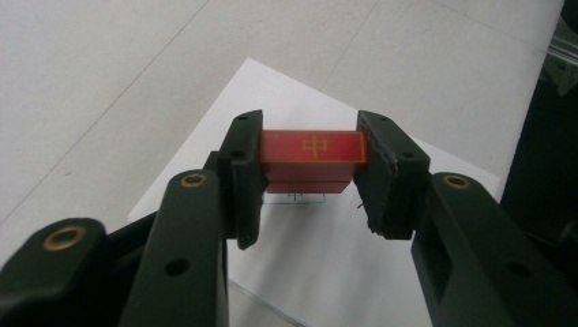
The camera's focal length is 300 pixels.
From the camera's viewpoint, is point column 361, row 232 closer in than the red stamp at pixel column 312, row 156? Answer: No.
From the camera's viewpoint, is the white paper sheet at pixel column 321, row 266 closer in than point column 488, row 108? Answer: Yes.
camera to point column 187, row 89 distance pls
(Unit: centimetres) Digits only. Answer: 16.3
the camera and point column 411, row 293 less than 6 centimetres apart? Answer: No.
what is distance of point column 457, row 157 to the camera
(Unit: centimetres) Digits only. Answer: 15.5
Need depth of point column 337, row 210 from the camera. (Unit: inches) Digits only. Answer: 5.6
